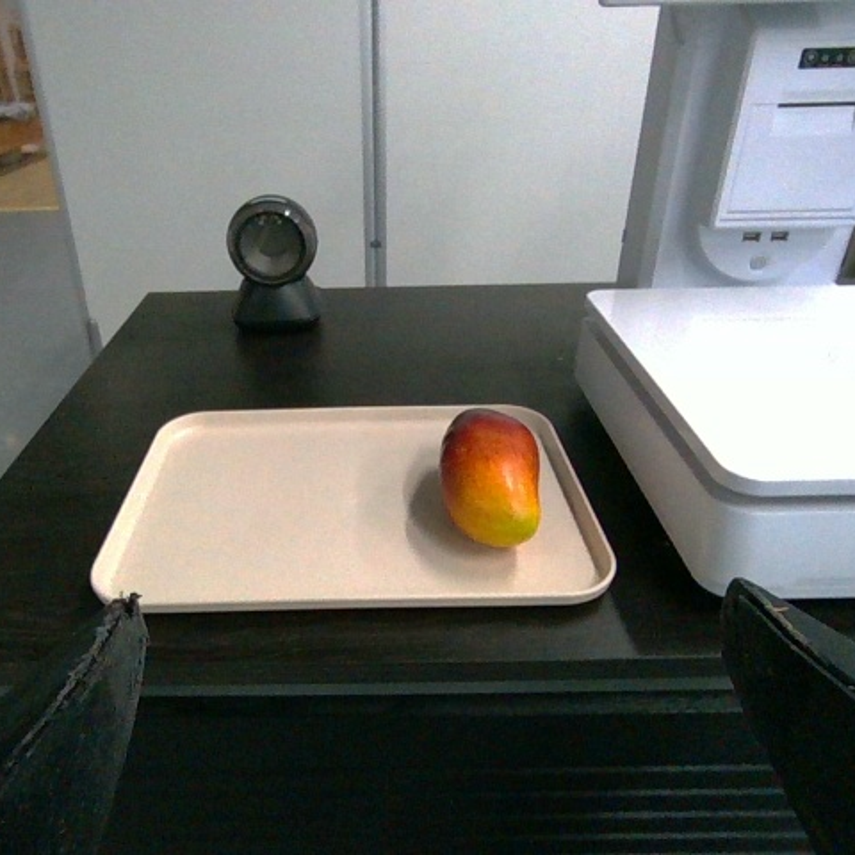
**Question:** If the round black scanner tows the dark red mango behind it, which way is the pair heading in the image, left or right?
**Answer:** Left

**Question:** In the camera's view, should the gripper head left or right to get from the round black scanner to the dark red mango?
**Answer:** Right

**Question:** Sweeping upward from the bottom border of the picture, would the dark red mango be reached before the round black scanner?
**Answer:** Yes

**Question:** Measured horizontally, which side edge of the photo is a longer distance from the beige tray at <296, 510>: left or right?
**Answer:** Right

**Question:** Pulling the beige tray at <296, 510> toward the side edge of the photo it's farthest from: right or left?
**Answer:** Right

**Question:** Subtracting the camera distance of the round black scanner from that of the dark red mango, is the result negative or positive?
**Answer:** Negative

